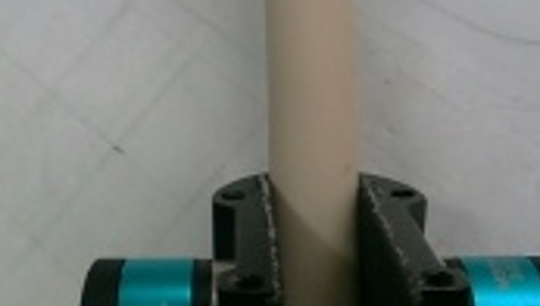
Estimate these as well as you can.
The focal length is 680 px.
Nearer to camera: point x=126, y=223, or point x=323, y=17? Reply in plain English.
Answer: Should be point x=323, y=17.
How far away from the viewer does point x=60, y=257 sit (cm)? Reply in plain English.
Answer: The depth is 12.6 cm.
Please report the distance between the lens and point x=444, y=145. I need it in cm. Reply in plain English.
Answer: Approximately 11.9 cm.
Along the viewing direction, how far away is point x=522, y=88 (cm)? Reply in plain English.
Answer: The camera is 12.0 cm from point x=522, y=88.
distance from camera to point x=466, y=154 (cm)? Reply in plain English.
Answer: 11.8 cm, roughly.
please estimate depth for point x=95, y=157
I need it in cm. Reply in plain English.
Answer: Roughly 13.1 cm from the viewpoint.
